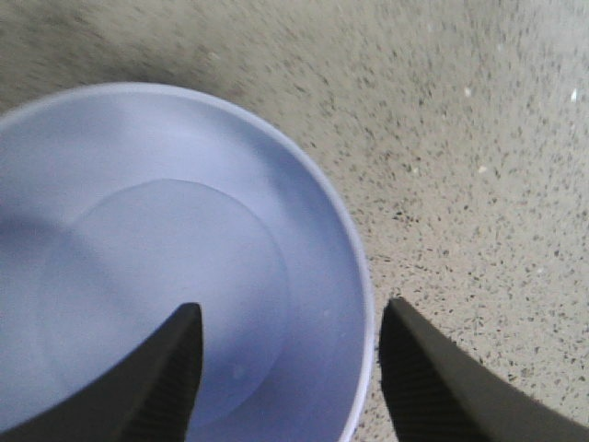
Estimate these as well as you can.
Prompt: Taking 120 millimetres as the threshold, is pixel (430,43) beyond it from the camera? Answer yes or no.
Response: yes

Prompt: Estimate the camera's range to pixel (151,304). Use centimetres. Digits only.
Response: 19.9

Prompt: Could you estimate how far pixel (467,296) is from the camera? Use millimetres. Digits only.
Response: 220

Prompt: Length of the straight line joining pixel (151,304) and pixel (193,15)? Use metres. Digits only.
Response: 0.141

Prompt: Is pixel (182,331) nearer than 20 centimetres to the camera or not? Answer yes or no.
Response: yes

